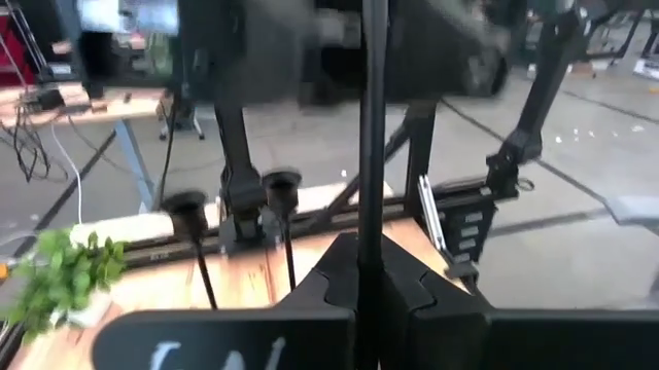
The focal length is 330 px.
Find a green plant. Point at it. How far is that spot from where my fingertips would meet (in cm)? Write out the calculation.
Where the fingertips would meet: pixel (363, 246), depth ≈ 11.0 cm
Green plant: pixel (57, 278), depth ≈ 45.9 cm
Ahead = object depth - fingertip depth = 45.9 - 11.0 = 34.9 cm
Right of the fingertips ≈ -39.4 cm
Down from the fingertips ≈ 10.6 cm
Total distance = √(ahead² + right² + down²) = √(34.9² + (-39.4)² + 10.6²) = 53.7 cm
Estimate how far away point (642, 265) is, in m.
1.75
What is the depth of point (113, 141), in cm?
317.6
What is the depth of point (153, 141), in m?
3.31
